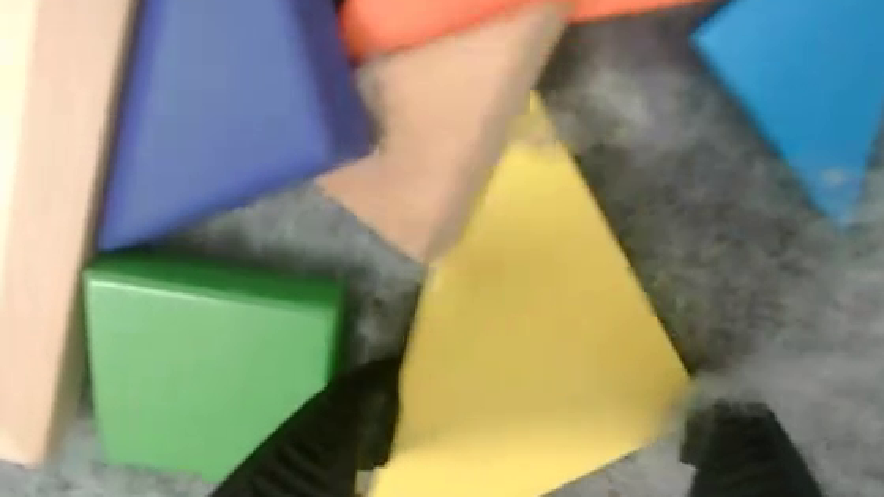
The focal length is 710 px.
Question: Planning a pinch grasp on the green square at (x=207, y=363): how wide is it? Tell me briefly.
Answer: Around 0.035 m, I'd say.

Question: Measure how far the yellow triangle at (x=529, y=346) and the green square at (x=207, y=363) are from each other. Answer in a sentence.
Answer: It's about 0.049 m.

